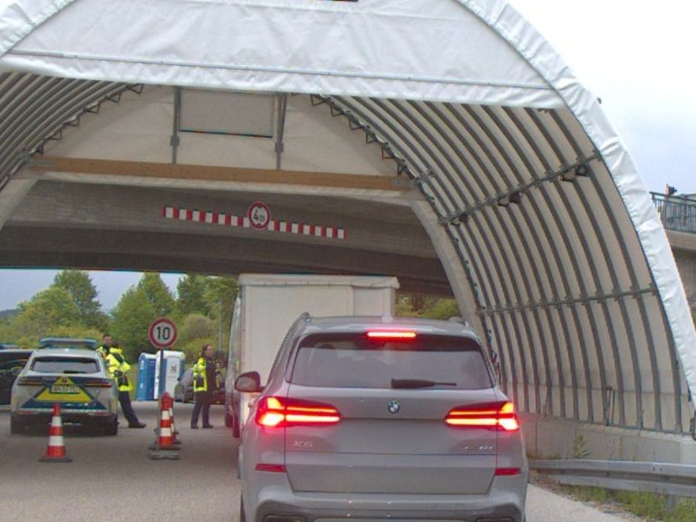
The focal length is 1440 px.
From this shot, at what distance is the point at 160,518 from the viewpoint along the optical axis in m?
13.1

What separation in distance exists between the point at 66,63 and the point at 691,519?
8.36 metres

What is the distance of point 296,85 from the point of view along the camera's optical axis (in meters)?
16.9

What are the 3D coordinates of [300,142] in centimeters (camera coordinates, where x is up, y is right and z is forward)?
(208, -88, 2701)

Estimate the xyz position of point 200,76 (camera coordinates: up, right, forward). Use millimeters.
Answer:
(1994, -1674, 16712)

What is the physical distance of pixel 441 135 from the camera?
78.5 ft

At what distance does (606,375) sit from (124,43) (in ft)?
28.4

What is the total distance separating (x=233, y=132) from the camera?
26.8m

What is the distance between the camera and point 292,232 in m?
41.0

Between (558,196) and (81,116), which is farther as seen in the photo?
(81,116)

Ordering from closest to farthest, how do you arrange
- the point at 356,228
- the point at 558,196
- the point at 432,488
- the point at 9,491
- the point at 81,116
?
1. the point at 432,488
2. the point at 9,491
3. the point at 558,196
4. the point at 81,116
5. the point at 356,228

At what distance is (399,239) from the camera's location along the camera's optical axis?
43.3 m

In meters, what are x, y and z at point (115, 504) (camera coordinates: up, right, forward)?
(-2.30, -2.30, 14.28)

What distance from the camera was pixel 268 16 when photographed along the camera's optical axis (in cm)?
1688

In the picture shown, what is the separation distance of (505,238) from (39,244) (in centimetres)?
2119

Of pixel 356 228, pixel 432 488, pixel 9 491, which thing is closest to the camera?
pixel 432 488

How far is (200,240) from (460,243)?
1938cm

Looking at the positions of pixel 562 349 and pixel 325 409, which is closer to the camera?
pixel 325 409

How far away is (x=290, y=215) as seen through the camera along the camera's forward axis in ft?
134

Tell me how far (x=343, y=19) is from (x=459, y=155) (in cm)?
688

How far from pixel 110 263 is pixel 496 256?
2603 cm

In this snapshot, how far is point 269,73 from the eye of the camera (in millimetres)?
16798

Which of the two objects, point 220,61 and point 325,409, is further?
point 220,61
